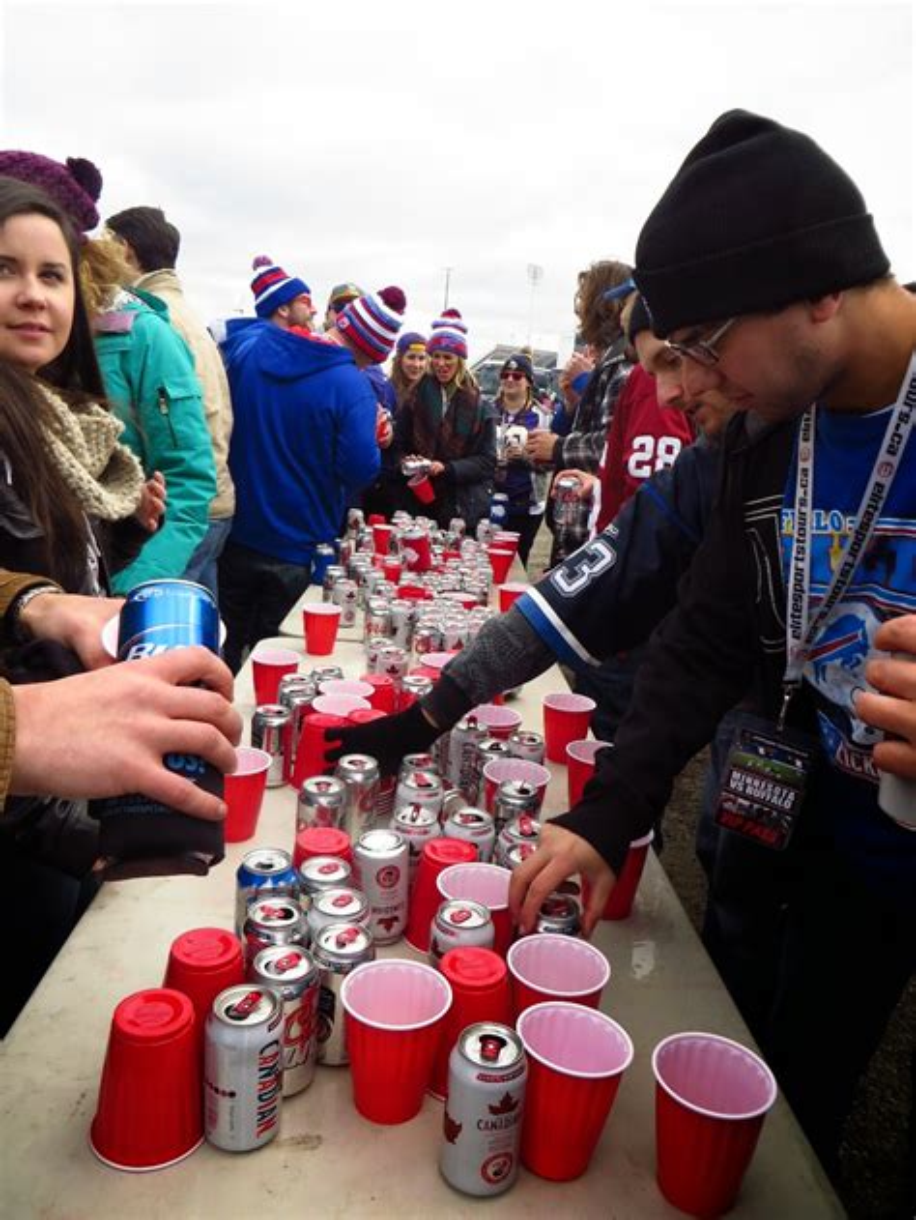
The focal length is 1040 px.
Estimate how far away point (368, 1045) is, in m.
0.73
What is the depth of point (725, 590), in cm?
101.1
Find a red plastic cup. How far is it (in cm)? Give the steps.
Position in the image: (149, 1083)
Edge pixels: (140, 1168), (161, 988)
Size in the image = sqrt((161 - 140)**2 + (1168 - 988)**2) = 181 px
Physical size ~ 12.1 cm
Depth = focal length * physical size / size in the image = 1040 * 12.1 / 181 = 69.5 cm
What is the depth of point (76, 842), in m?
1.02
